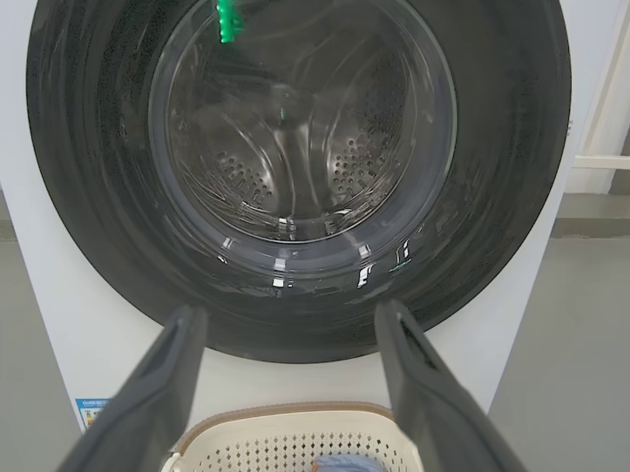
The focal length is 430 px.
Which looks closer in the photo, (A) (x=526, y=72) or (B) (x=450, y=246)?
(A) (x=526, y=72)

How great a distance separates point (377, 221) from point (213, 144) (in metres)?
0.199

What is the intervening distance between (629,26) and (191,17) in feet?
4.456

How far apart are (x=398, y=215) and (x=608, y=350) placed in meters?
0.670

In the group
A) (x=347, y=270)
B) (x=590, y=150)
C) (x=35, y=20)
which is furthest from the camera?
(x=590, y=150)

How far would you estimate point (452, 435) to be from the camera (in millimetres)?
77

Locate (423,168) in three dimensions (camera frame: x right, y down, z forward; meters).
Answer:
(0.114, -0.071, 0.463)

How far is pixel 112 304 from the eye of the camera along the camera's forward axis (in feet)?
1.536

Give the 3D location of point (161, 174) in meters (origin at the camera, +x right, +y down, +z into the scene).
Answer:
(-0.153, -0.061, 0.425)

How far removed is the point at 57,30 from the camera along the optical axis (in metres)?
0.329

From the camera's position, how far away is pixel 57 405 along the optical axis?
0.665 meters

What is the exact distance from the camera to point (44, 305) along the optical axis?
0.462m

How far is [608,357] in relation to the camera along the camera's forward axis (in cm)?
84.4

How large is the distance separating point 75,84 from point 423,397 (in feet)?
1.250

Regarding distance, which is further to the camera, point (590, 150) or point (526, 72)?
point (590, 150)

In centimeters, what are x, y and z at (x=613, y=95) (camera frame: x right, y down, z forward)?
(89.9, -42.5, 130.7)

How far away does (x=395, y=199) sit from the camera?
485mm

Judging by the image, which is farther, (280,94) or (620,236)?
(620,236)

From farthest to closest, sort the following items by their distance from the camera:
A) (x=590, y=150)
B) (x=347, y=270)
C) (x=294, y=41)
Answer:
(x=590, y=150), (x=347, y=270), (x=294, y=41)

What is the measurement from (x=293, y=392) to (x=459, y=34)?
1.467 feet

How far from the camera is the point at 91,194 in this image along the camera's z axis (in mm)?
392

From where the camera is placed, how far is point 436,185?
45.3 centimetres

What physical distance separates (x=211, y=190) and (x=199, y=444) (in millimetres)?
296
